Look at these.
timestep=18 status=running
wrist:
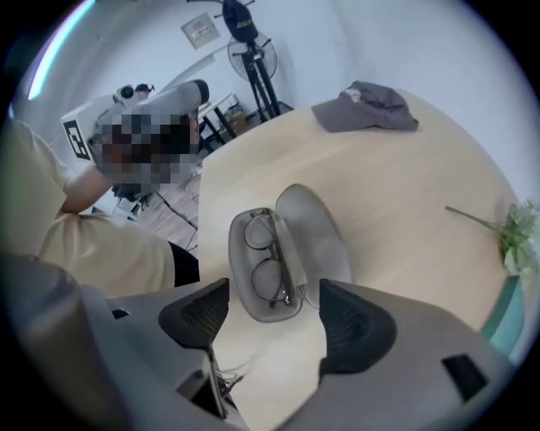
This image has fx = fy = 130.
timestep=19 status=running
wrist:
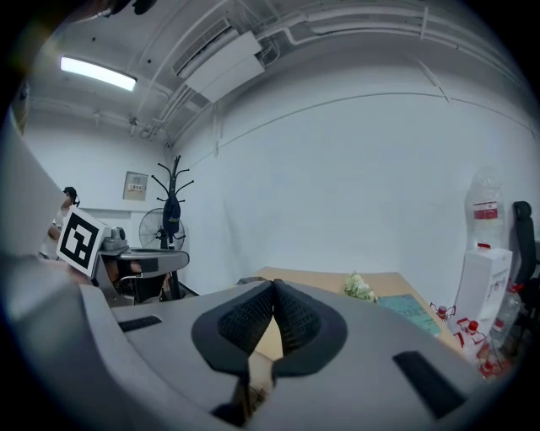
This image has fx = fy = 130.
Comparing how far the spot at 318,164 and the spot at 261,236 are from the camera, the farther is the spot at 261,236.
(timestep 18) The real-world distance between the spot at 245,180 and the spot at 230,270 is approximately twenty-one centimetres.
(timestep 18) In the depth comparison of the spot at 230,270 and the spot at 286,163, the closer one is the spot at 230,270.
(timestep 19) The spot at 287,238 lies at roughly one hundred twelve centimetres from the camera.
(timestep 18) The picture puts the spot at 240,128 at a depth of two hundred fourteen centimetres.
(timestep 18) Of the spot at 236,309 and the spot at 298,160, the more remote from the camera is the spot at 298,160.
